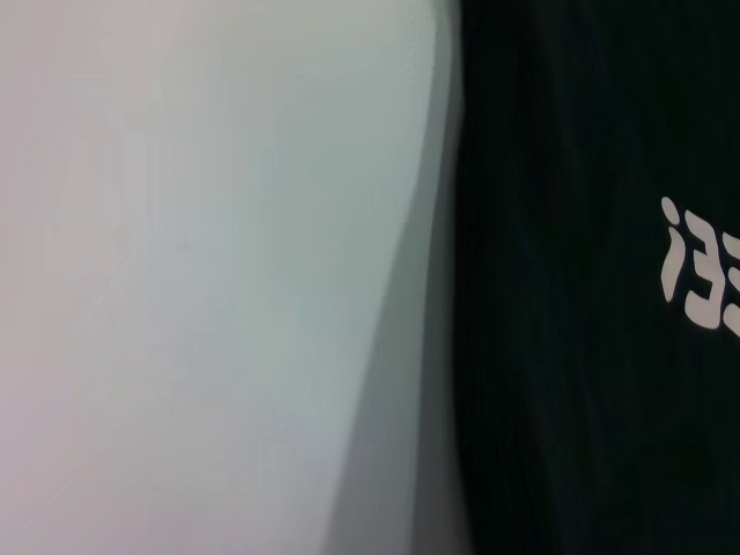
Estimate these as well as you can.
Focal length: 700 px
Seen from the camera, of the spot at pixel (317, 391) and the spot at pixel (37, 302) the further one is the spot at pixel (317, 391).
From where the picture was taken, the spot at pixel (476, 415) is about 21.0 centimeters away.
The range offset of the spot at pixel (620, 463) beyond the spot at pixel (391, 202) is 4.9 centimeters.
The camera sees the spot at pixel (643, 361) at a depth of 27.7 centimeters.
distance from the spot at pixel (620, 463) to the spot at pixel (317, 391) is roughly 13.5 centimeters
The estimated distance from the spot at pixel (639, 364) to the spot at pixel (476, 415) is 9.7 centimeters.
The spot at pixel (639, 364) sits 27.4 centimeters from the camera.
